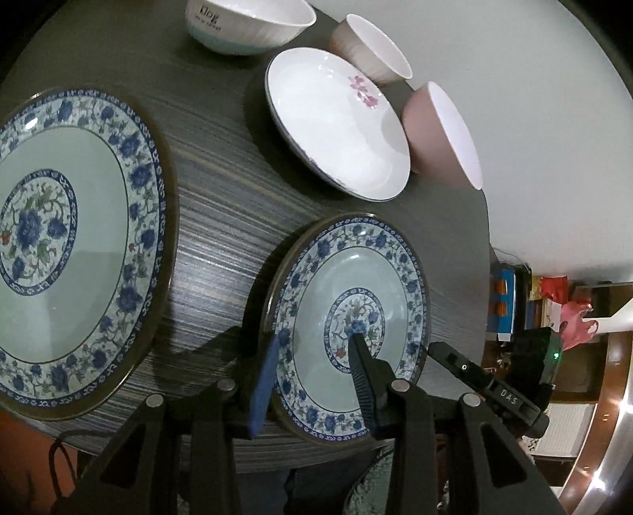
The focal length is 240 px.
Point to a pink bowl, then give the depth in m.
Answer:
(439,134), 0.217 m

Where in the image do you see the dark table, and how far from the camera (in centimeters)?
(222,190), 14.8 centimeters

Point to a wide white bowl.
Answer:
[245,23]

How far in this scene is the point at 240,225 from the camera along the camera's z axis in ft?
0.51

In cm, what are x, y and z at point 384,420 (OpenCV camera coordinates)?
(2.1, 4.6, 6.6)

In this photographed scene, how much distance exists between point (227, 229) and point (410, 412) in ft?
0.47

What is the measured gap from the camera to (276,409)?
14.1 cm

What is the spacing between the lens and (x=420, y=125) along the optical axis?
231mm

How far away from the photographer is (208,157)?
14.2 cm

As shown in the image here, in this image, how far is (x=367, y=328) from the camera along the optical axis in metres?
0.22

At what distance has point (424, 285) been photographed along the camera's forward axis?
26.3 cm

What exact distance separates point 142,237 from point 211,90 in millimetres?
130

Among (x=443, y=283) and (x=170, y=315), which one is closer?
(x=170, y=315)

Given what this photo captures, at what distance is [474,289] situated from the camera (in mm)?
448

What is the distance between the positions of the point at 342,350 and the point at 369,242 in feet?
0.32

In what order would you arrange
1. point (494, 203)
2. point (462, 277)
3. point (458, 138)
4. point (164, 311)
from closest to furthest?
point (164, 311) → point (458, 138) → point (462, 277) → point (494, 203)

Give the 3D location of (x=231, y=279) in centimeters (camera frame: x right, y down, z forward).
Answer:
(-5.5, 0.4, 15.1)

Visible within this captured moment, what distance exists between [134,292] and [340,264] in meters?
0.15

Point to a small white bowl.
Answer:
(372, 47)

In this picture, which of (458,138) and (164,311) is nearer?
(164,311)

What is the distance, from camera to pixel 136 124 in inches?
3.78
